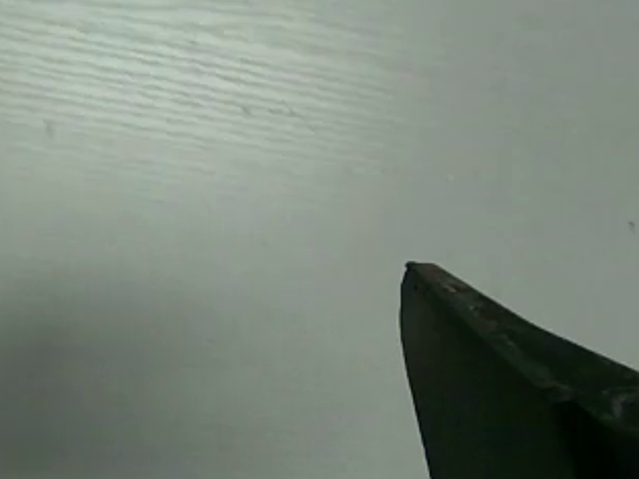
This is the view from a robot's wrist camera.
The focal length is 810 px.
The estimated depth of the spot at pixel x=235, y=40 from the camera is 321 millimeters.
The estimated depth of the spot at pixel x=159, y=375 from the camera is 323 millimeters.
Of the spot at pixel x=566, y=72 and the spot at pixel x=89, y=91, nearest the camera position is the spot at pixel x=89, y=91.
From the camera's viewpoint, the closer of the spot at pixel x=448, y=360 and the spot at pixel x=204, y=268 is the spot at pixel x=448, y=360.
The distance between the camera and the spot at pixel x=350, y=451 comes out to 350 millimeters.
